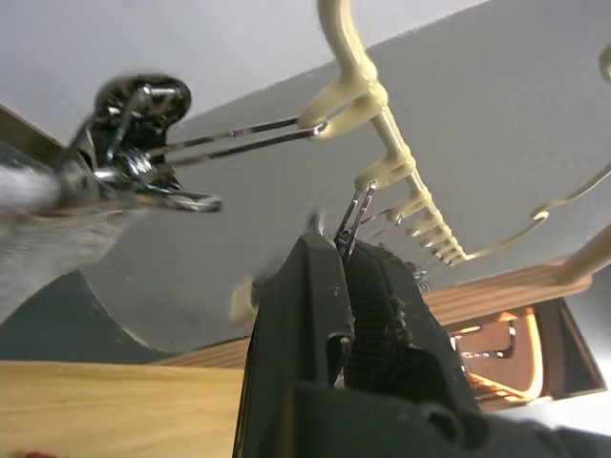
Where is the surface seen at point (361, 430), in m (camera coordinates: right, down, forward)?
(0.007, 0.024, 0.043)

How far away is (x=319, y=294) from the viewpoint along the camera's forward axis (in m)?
0.07

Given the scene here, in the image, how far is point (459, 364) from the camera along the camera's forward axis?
63 mm

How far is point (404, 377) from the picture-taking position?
0.211ft

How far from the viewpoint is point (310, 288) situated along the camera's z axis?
6.8cm

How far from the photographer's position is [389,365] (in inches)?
2.54

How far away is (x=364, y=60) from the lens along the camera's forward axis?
0.11 m

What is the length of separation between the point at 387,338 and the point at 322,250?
0.02 meters

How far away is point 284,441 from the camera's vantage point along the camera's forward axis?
0.153 feet

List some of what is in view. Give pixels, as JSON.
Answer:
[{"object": "clip", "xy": [351, 222]}]

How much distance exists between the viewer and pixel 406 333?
63 mm

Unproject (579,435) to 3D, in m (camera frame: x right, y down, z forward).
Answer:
(0.040, 0.030, 0.053)
